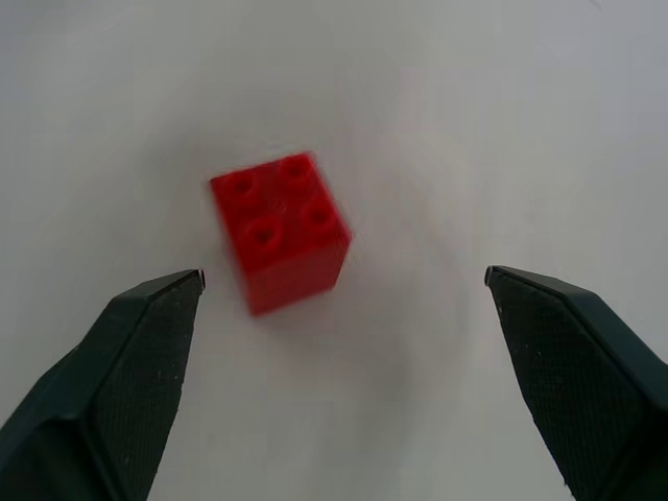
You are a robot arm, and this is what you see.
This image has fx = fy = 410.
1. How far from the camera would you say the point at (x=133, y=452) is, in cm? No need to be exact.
Roughly 6 cm
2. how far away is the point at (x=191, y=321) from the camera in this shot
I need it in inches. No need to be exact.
Roughly 4 in
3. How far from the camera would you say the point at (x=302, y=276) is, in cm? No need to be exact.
Roughly 12 cm
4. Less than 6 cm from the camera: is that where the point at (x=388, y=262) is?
Nope
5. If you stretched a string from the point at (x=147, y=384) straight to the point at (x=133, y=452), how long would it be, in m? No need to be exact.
Roughly 0.01 m
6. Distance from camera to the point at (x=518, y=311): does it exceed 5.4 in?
Nope
